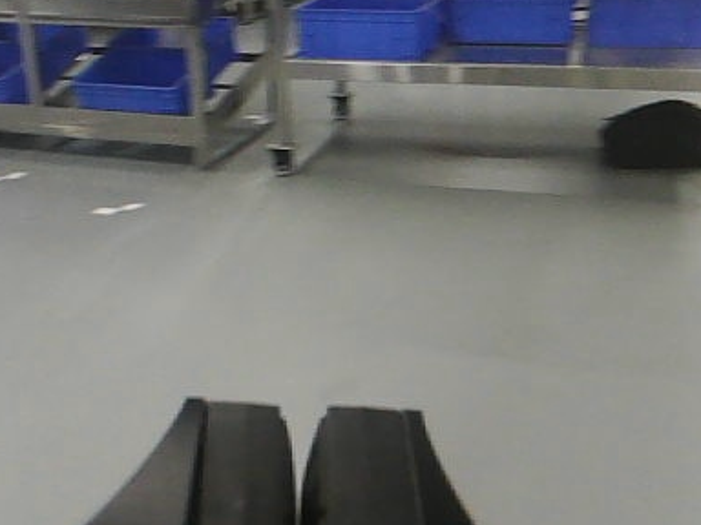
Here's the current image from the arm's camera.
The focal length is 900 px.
<question>Please identify which of pixel (145, 195) and pixel (625, 434) is nearest the camera.</question>
<answer>That would be pixel (625, 434).</answer>
<question>Distance of pixel (37, 19) from the lens? In meters, please.</question>
<answer>Pixel (37, 19) sits about 2.93 metres away.</answer>
<question>Give the depth of pixel (386, 226) relative to the camera. In meters, please.</question>
<answer>About 2.51 metres.</answer>
<question>Give the depth of pixel (139, 491) relative to the camera. In meters, please.</question>
<answer>About 0.10 metres.</answer>
<question>Quick sanity check: pixel (152, 483) more than 0.041 metres out from the camera? True or false?</question>
<answer>True.</answer>
<question>Along the viewing direction, how far away is pixel (333, 303)? In meters, please.</question>
<answer>Around 2.09 metres.</answer>
